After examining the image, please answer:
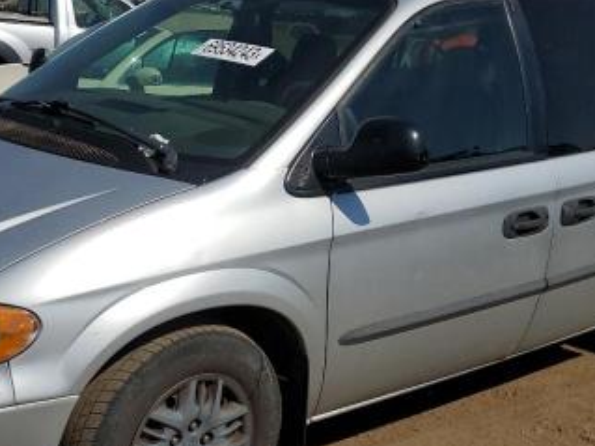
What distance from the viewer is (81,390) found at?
8.64ft

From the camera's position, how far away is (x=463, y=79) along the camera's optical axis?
3691mm

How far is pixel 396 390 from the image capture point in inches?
143

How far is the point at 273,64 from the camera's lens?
3495 mm

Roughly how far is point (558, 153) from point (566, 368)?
1.47 metres

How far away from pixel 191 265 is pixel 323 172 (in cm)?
56

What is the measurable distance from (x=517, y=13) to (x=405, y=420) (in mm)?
1660

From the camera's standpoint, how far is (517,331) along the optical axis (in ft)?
13.0

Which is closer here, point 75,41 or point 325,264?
point 325,264

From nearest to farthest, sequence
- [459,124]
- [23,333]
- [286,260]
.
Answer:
[23,333] → [286,260] → [459,124]

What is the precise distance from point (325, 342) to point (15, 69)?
4.46 meters

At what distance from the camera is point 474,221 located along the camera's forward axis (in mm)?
3545

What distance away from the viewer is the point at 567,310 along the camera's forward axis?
415 centimetres

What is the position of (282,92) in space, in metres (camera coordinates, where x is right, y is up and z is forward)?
(-0.05, 0.43, 3.36)

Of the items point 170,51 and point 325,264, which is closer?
point 325,264

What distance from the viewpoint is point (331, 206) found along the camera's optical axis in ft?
10.3

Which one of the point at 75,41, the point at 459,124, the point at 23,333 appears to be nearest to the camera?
the point at 23,333

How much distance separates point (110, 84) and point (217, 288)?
1.27 m

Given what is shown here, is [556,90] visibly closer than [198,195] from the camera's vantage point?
No

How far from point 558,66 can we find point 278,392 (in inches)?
69.8

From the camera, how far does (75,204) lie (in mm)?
2811

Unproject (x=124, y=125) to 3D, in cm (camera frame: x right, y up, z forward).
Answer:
(-58, 33, 338)

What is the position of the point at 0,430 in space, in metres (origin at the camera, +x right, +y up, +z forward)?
(-0.75, -0.53, 2.53)
